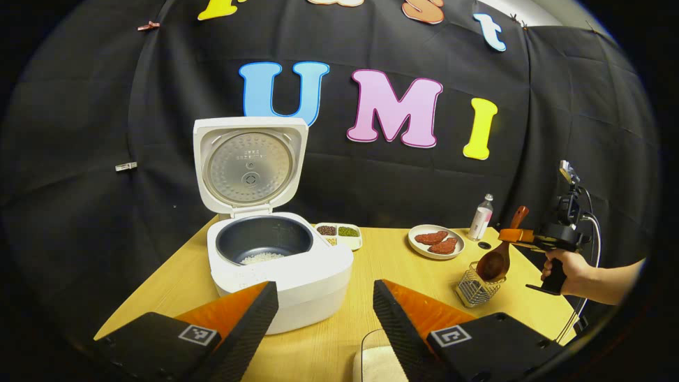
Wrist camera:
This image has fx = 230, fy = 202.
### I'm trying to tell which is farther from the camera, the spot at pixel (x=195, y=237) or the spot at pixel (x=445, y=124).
The spot at pixel (x=445, y=124)

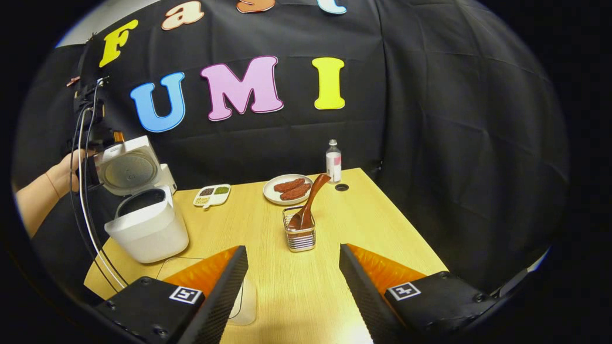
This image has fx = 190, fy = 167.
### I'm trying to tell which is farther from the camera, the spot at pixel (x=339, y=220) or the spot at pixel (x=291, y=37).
The spot at pixel (x=291, y=37)

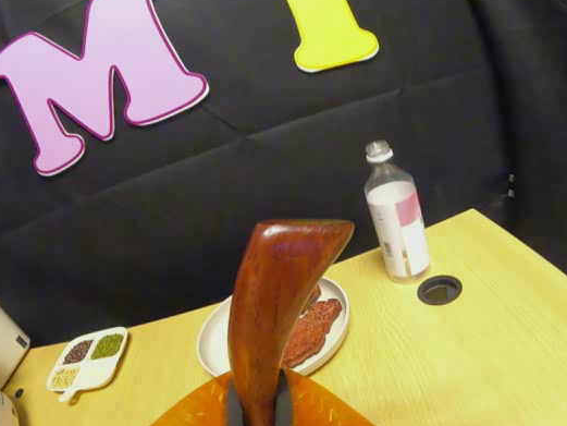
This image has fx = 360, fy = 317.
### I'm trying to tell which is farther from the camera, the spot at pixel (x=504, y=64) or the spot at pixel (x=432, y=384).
The spot at pixel (x=504, y=64)

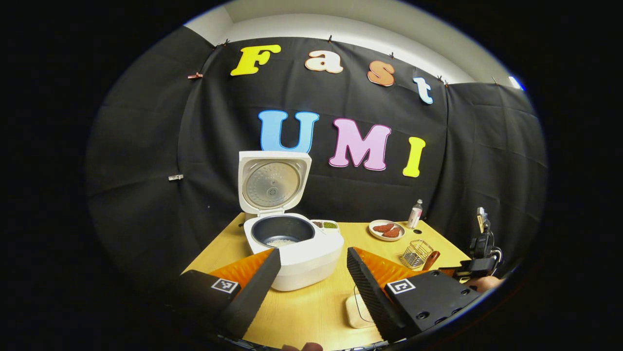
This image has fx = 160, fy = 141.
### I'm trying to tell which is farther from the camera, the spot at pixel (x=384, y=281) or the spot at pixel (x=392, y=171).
The spot at pixel (x=392, y=171)

